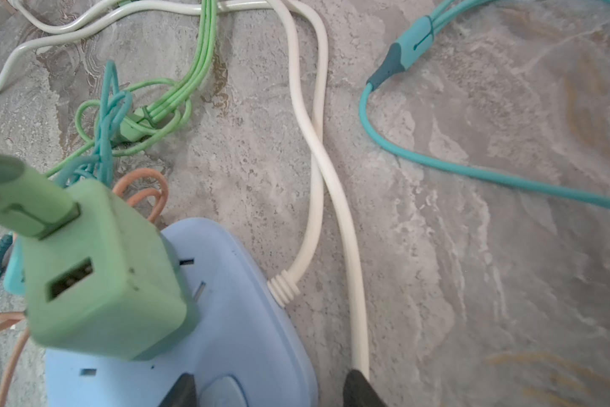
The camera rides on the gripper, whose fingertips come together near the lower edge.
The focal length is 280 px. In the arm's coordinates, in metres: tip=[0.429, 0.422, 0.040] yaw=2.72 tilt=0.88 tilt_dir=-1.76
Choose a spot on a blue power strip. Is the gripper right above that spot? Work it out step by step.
Blue power strip: at (245, 358)
Where the gripper would land: (261, 387)
Gap right in the picture ~ -0.005 m
Gap up in the picture ~ 0.009 m
Picture right, in the arm's axes = (cos(yaw), sin(yaw)) = (cos(2.72), sin(2.72)) = (-0.912, 0.409)
Picture up, in the arm's axes = (-sin(yaw), cos(yaw)) = (-0.409, -0.912)
Move = gap right * picture right + gap up * picture up = -0.005 * (-0.912, 0.409) + 0.009 * (-0.409, -0.912) = (0.001, -0.010) m
Goal = tip + move = (0.429, 0.422) + (0.001, -0.010) = (0.430, 0.412) m
Length of the move = sqrt(0.001**2 + (-0.010)**2) = 0.010 m
Lined up (within 0.02 m)? 0.010 < 0.02, so yes
